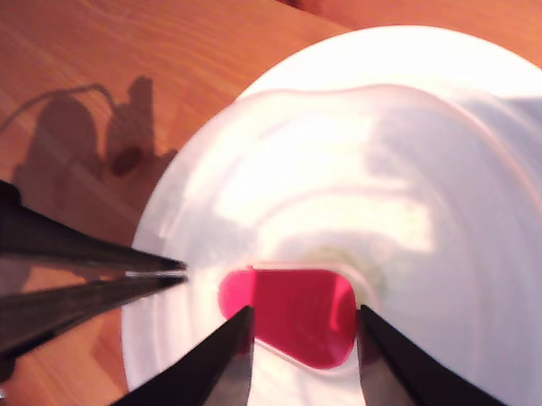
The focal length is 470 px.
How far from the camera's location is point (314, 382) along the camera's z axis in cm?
20.4

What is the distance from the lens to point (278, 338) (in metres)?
0.149

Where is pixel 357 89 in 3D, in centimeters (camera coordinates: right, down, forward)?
(3.7, -4.8, 19.9)

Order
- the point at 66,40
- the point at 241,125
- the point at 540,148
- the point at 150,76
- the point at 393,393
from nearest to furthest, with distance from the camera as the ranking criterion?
the point at 393,393 < the point at 540,148 < the point at 241,125 < the point at 150,76 < the point at 66,40

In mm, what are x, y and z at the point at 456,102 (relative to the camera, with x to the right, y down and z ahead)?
(70, -38, 175)

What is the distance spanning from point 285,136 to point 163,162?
0.094m

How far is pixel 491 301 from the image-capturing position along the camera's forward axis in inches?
6.54

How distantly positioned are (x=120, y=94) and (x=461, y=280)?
0.780 feet

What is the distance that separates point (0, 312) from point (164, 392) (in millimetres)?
96

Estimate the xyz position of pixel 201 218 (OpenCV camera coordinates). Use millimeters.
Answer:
(-35, 8, 235)

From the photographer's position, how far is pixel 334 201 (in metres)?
0.208

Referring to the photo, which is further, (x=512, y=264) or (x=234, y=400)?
(x=512, y=264)

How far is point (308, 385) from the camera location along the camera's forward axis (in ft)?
0.675

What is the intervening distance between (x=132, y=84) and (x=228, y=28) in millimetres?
78

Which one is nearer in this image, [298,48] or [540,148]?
[540,148]

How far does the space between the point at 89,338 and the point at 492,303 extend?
9.60 inches

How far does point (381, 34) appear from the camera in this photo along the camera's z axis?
0.619 ft

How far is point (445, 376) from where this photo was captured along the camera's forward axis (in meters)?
0.088

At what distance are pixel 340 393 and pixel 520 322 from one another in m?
0.079

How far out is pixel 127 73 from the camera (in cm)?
30.8

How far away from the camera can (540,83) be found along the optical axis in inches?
6.06

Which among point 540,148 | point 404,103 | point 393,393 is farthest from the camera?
point 404,103
